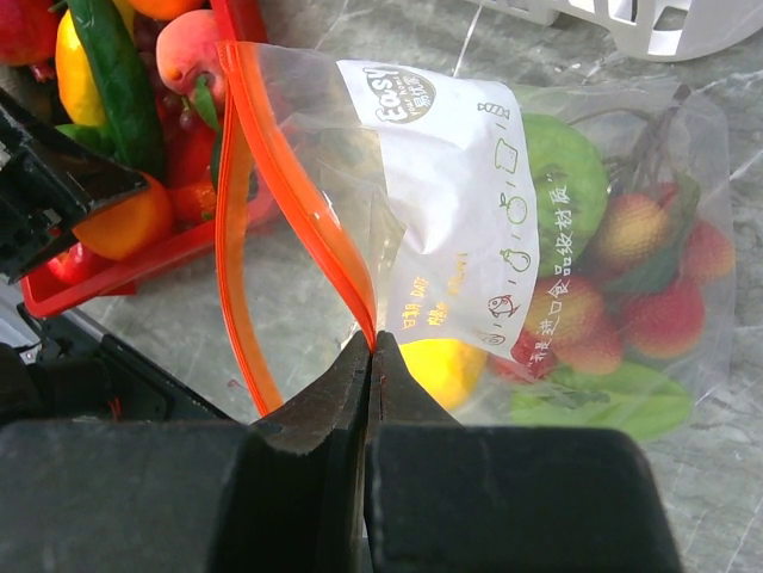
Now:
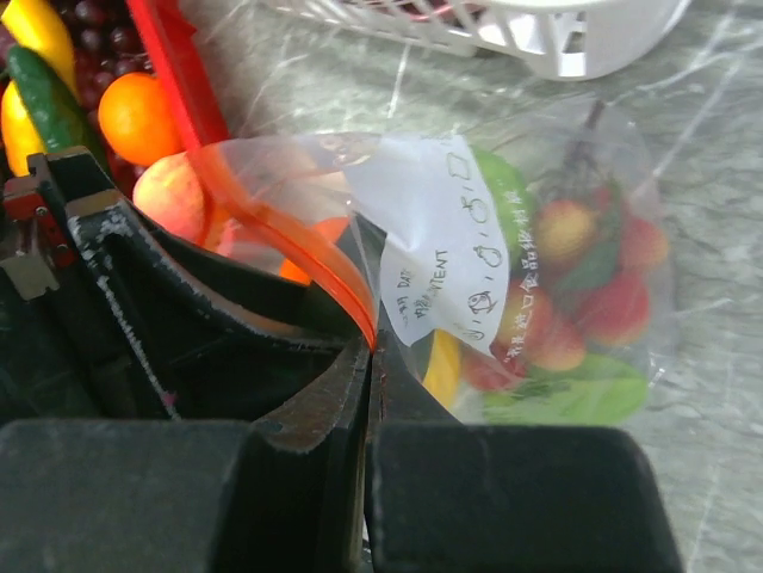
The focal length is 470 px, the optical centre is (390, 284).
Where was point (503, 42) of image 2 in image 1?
[590, 7]
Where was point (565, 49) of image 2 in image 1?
[656, 25]
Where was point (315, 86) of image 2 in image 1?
[375, 44]
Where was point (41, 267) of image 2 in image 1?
moved
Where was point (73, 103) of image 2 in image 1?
[127, 38]
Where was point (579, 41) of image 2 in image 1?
[673, 18]
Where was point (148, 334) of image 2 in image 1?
moved
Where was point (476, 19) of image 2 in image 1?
out of view
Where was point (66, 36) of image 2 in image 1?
out of view
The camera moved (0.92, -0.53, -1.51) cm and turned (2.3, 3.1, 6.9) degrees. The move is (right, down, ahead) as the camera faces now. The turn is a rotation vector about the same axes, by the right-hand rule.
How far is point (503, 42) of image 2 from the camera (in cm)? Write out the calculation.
In image 1: (590, 7)
Lens distortion: small
Without the rotation = (590, 7) rotated by (-2.3, -3.1, -6.9) degrees = (525, 17)
Parallax in y = 17 - 42 = -25 px
Pixels from centre = 17 - 284 = -267 px
Depth = (focal length * move down - pixels from centre * move ahead) / parallax = (470 * (-0.53) - (-267) * (-1.51)) / (-25) = (-249.1 - 403.17) / (-25) = -652.27 / (-25) = 26.1 cm
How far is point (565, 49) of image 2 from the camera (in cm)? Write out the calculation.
In image 1: (656, 25)
Lens distortion: small
Without the rotation = (656, 25) rotated by (-2.3, -3.1, -6.9) degrees = (588, 29)
Parallax in x = 588 - 565 = 23 px
Pixels from centre = 588 - 390 = 198 px
Depth = (focal length * move right - pixels from centre * move ahead) / parallax = (470 * 0.92 - 198 * (-1.51)) / 23 = (432.4 - (-298.98)) / 23 = 731.38 / 23 = 31.8 cm
